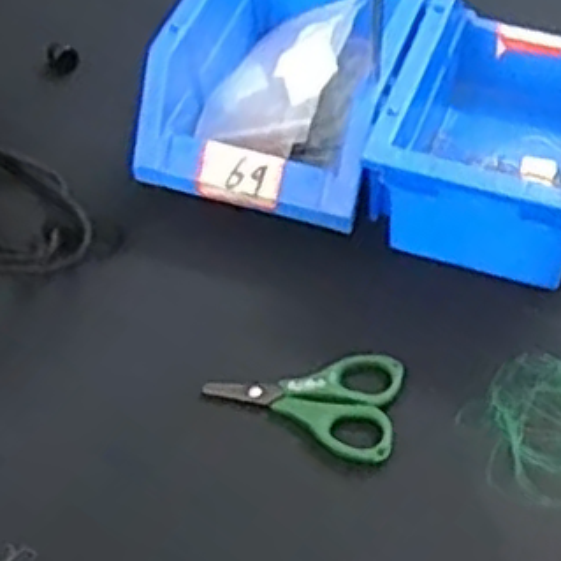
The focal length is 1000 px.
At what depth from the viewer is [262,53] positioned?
628 mm

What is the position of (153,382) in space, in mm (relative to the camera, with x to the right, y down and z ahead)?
(-63, 52, 513)

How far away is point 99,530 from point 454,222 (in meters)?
0.24

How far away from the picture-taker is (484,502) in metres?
0.46

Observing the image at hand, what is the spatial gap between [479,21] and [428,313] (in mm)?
188

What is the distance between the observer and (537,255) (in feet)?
1.74

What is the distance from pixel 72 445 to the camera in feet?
1.62

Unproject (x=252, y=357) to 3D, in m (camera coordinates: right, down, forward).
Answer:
(-0.014, 0.041, 0.531)

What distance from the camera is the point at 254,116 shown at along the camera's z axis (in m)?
0.58

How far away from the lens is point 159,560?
0.46m

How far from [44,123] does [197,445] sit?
0.865 feet

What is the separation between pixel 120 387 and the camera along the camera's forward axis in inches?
20.06

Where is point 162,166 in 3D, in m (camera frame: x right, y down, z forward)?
(-0.062, -0.060, 0.562)

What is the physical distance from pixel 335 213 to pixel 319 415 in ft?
0.36

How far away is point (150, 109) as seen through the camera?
1.818ft

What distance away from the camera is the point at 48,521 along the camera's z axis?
46.8 centimetres
